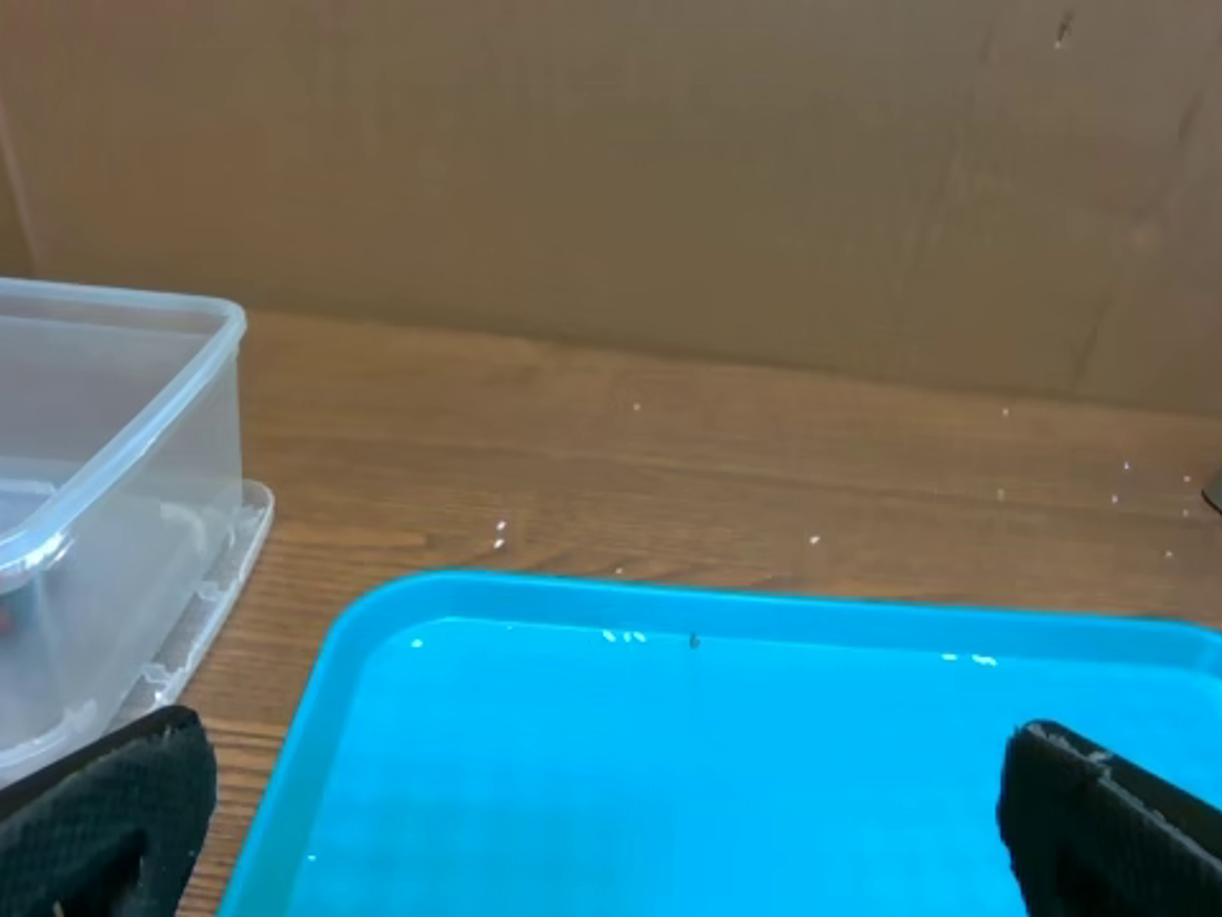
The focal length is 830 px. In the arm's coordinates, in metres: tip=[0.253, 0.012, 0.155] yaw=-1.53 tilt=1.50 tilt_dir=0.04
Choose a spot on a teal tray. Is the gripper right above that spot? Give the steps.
Teal tray: pixel (584, 747)
Where the gripper would land: below the image
Error right in the image: about 0.009 m
Error up in the image: about 0.141 m
Image right, in the arm's axes = (cos(yaw), sin(yaw)) = (cos(-1.53), sin(-1.53)) = (0.041, -0.999)
Image up, in the arm's axes = (-sin(yaw), cos(yaw)) = (0.999, 0.041)
Move = error right * image right + error up * image up = 0.009 * (0.041, -0.999) + 0.141 * (0.999, 0.041) = (0.141, -0.003) m
Goal = tip + move = (0.253, 0.012) + (0.141, -0.003) = (0.394, 0.009) m
Length of the move = sqrt(0.141^2 + (-0.003)^2) = 0.141 m
Lined up (within 0.02 m)? 0.141 >= 0.02, so no
